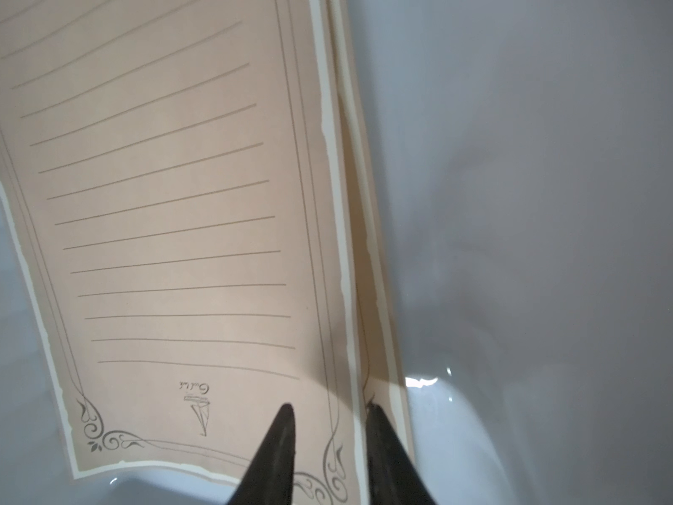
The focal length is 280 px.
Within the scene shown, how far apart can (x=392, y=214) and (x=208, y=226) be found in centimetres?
7.0

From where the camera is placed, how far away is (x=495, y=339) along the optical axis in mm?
91

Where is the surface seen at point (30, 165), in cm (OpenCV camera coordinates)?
(-15.0, -4.0, 13.4)

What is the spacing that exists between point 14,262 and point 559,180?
0.803ft

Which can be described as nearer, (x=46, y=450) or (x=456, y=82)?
(x=456, y=82)

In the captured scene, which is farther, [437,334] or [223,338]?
[223,338]

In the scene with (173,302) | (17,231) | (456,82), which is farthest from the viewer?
(17,231)

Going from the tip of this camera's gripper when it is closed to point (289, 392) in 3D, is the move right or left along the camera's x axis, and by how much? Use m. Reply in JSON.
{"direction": "left", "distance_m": 0.017}

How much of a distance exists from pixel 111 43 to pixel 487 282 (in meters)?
0.158

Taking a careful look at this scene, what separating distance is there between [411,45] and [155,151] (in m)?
0.099

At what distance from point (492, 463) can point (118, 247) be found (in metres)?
0.172

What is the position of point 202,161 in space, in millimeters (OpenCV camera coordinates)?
(-50, -32, 105)

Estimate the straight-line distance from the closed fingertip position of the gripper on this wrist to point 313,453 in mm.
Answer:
38

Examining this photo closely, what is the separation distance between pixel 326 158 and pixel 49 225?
0.151 m

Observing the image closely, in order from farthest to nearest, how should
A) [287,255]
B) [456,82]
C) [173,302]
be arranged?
[173,302] > [287,255] > [456,82]

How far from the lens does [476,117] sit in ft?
0.255

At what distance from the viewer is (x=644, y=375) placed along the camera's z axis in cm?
8.0

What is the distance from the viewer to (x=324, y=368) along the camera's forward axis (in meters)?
0.107

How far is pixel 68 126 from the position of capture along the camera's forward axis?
122 millimetres

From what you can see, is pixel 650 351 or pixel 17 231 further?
pixel 17 231

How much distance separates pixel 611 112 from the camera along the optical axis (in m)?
0.071

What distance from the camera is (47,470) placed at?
15.8 cm

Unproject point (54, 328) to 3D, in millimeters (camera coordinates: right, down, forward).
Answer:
(-161, 40, 156)

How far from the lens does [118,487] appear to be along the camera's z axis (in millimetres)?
172

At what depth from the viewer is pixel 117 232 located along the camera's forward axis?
0.414 feet

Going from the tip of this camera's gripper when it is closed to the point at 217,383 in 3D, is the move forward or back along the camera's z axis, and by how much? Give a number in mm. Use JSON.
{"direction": "forward", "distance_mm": 33}

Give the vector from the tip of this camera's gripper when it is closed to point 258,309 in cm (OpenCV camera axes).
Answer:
(-2.9, -3.0, 1.6)
